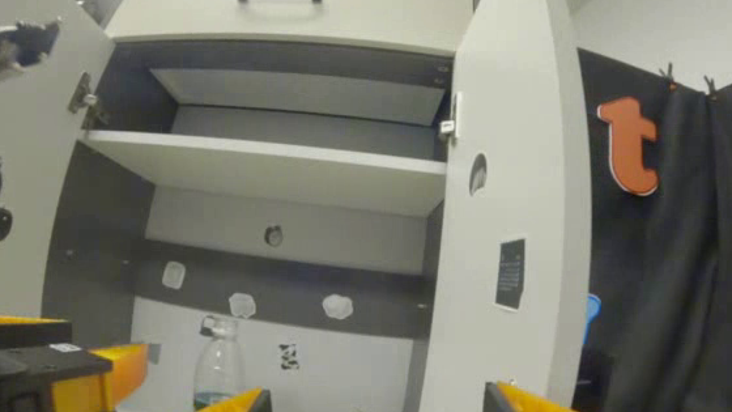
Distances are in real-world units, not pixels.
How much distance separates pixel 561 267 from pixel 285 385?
0.631 m

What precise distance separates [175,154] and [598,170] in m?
0.805

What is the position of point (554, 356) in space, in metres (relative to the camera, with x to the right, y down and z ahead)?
(0.079, 0.071, 0.153)

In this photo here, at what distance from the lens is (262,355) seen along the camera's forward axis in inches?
26.20

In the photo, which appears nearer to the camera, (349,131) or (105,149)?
(105,149)

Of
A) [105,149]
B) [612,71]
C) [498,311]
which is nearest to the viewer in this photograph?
[498,311]

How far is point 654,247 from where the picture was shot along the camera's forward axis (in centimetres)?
77.3

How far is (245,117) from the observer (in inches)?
29.02

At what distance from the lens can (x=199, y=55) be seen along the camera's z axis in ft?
1.664

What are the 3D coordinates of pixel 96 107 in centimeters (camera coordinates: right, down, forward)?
(-35.4, -14.8, 45.6)

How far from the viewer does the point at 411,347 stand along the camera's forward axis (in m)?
0.686

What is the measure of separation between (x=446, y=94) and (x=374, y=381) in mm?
547

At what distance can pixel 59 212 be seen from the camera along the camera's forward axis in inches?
16.59

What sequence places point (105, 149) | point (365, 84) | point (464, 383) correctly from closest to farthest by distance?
point (464, 383), point (105, 149), point (365, 84)

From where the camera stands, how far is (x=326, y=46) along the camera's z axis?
0.471m

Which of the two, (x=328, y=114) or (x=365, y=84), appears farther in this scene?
(x=328, y=114)

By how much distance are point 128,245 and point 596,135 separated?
0.962m

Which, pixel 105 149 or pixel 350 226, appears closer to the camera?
pixel 105 149

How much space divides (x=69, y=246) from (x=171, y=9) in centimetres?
38.2

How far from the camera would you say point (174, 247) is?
68.6 centimetres

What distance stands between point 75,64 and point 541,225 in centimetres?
52.1

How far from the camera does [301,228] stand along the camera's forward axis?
0.717 meters

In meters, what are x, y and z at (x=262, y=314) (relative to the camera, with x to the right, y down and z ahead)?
(-0.179, 0.210, 0.681)
